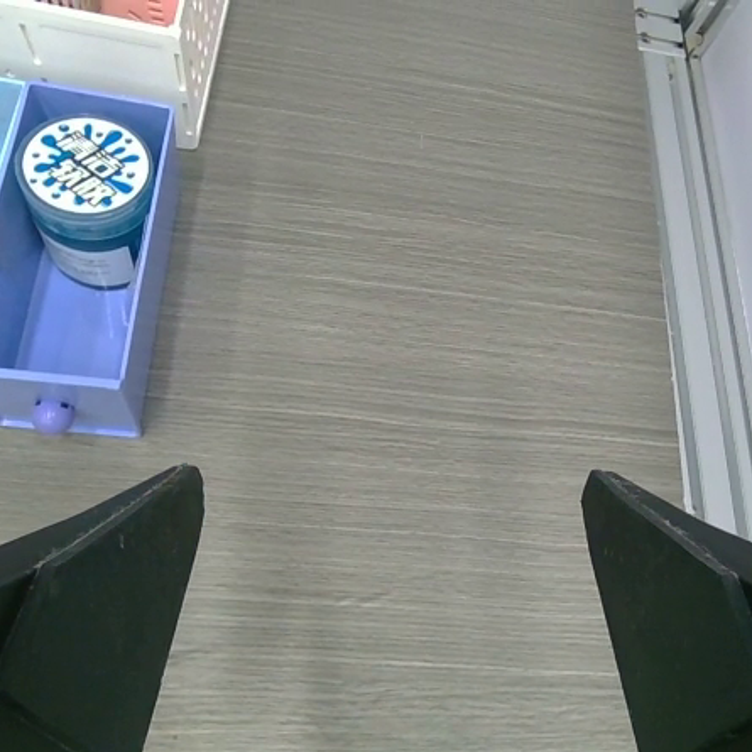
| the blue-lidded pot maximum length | 8.8 centimeters |
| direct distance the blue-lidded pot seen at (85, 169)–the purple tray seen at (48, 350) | 10.2 centimeters |
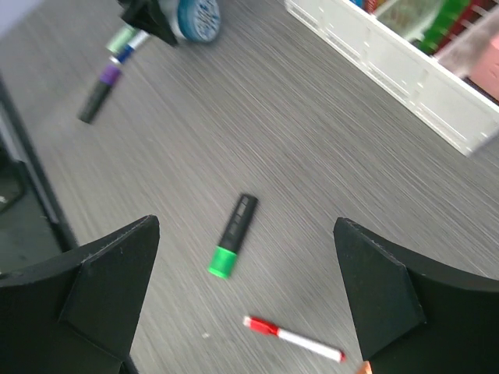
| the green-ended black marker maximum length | 10.3 centimeters |
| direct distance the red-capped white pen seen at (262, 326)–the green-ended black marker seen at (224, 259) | 8.6 centimeters |
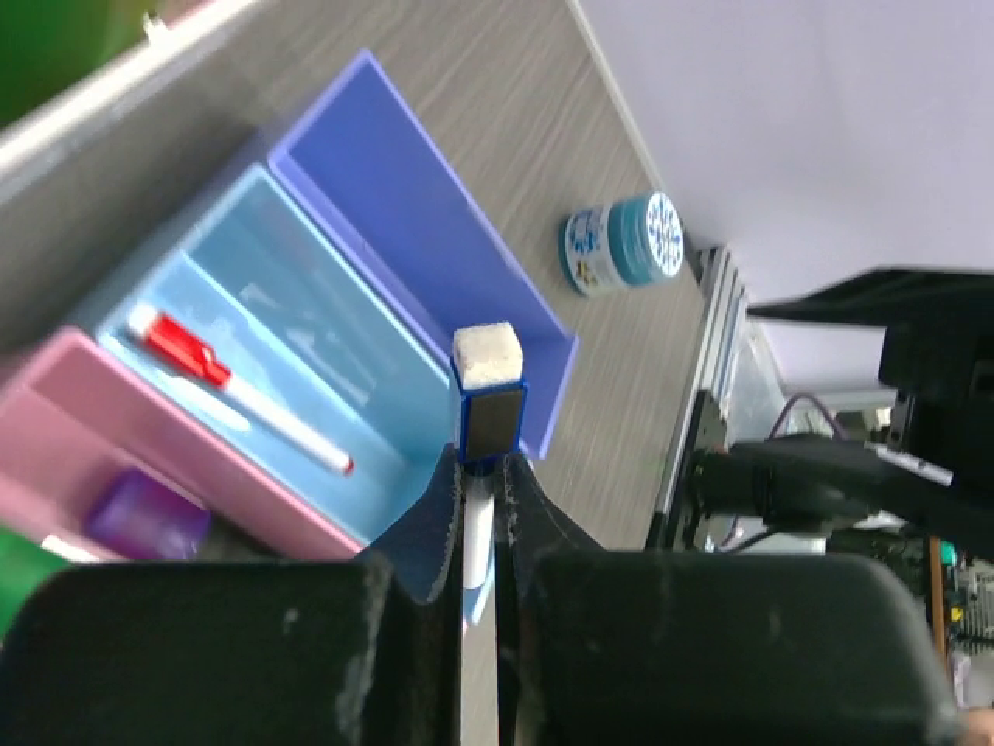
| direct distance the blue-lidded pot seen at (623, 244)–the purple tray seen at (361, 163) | 21.4 centimeters |
